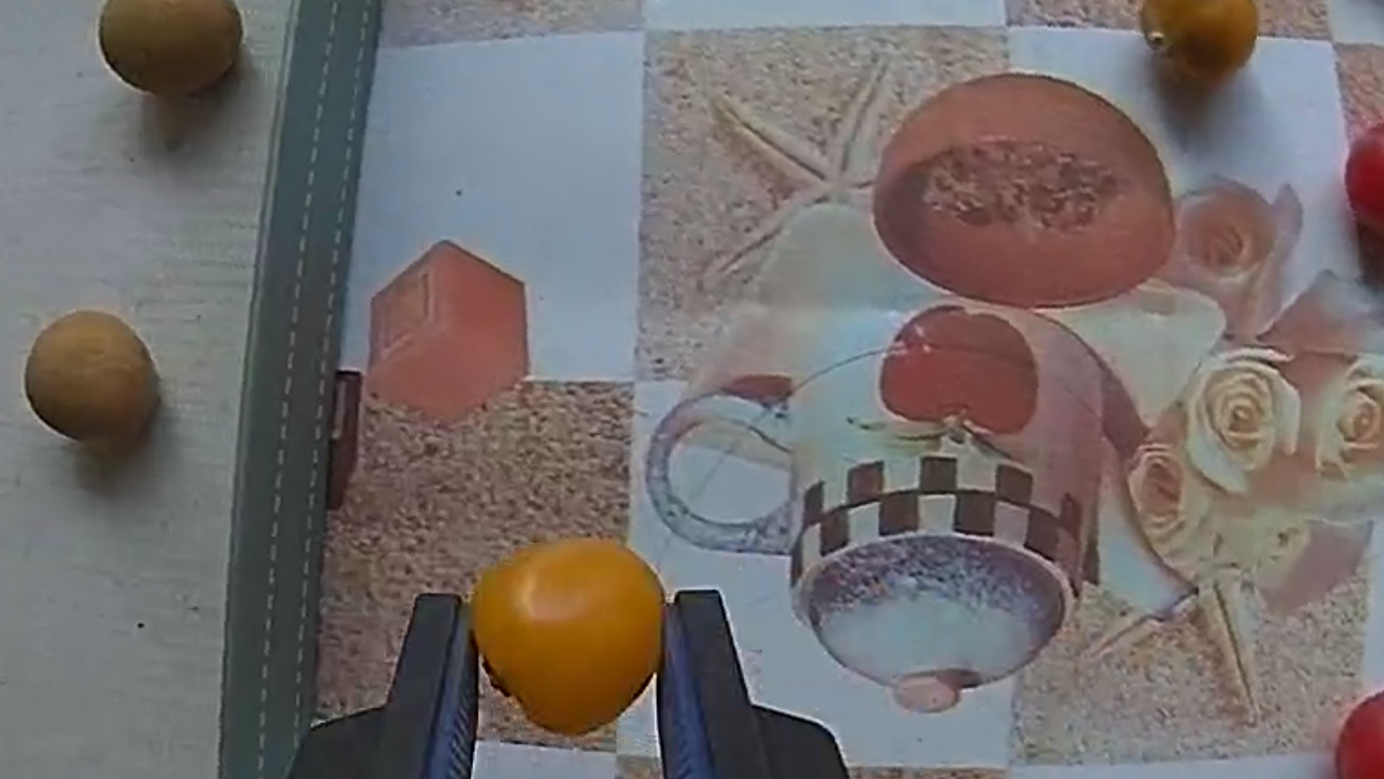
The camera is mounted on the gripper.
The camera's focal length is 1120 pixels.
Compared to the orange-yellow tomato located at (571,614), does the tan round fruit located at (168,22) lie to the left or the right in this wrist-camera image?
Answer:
Left
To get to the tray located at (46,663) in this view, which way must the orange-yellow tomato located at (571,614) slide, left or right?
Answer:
Left
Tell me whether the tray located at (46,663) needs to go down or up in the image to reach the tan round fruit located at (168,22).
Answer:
Up
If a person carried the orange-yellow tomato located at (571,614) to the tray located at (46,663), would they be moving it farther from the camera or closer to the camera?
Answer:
Farther
